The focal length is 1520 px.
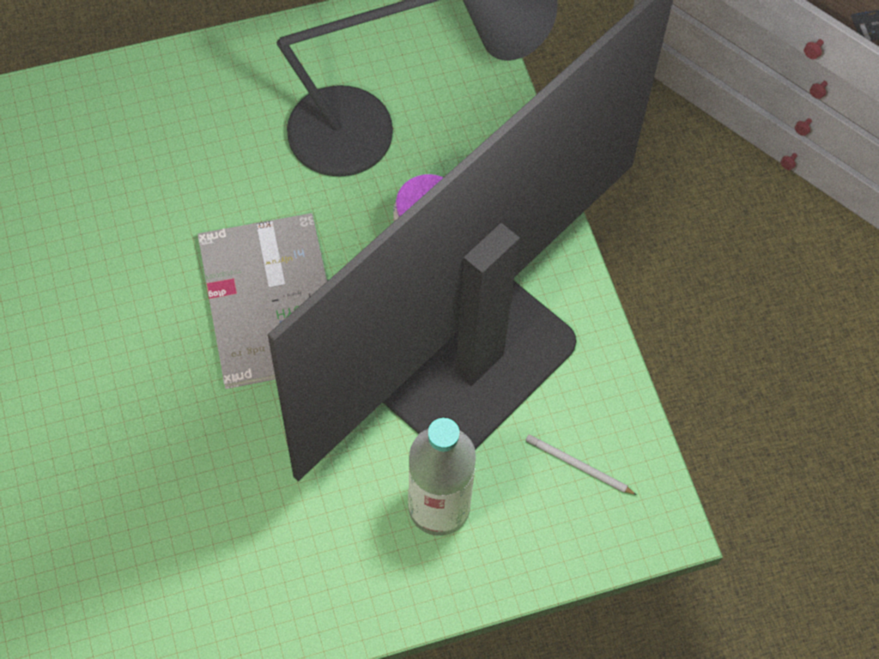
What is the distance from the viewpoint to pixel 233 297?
1.778 metres

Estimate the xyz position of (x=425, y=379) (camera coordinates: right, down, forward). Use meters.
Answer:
(-0.016, 0.057, 1.739)

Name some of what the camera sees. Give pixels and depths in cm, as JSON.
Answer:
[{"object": "bottle", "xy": [440, 478], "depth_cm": 152.7}, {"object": "book", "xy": [257, 288], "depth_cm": 178.4}]

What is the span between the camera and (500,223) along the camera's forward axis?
1.521 metres

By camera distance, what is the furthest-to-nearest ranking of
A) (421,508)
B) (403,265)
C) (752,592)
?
(752,592), (421,508), (403,265)

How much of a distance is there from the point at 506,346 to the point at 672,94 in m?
1.170

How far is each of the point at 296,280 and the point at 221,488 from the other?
26.8 cm

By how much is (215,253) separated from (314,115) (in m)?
0.225

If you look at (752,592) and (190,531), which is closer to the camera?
(190,531)

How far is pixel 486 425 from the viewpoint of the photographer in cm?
171.6

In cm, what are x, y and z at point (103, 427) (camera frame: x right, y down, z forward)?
(-37.9, 11.1, 171.5)

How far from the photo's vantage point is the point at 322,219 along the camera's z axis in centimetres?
184.4

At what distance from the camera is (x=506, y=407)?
67.95 inches

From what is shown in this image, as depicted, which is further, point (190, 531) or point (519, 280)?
point (519, 280)

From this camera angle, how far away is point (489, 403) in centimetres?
172.7

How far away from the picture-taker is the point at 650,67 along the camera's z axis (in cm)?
156.7

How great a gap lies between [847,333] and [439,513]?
120.4 centimetres

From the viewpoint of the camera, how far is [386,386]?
158.8 centimetres
